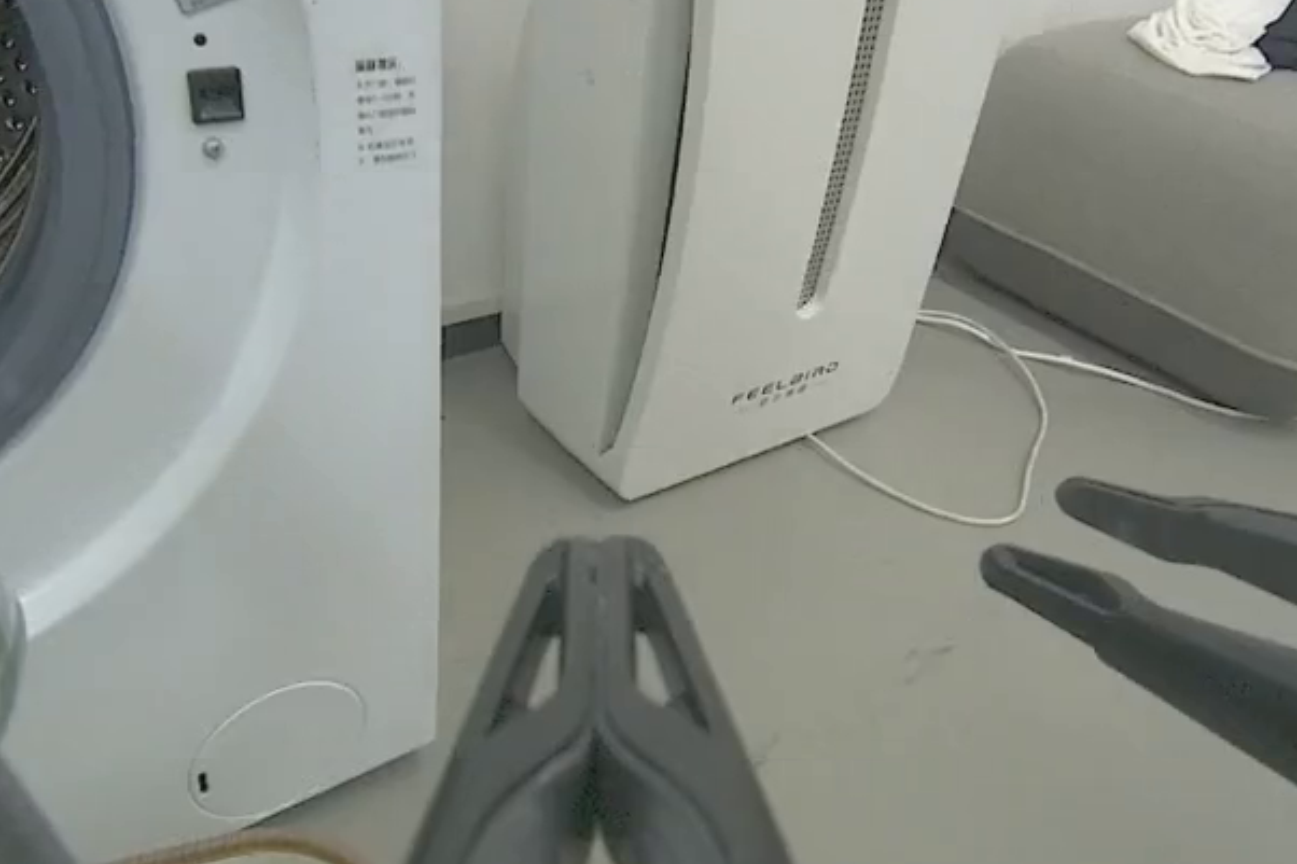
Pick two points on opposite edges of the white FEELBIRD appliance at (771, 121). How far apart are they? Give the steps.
True span: about 39.9 cm
Endpoints: (523, 98), (967, 140)
Span in the image = sqrt((967 - 523)^2 + (140 - 98)^2) = 446 px
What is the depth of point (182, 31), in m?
0.41
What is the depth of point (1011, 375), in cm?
130.5
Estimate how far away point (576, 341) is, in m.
1.01
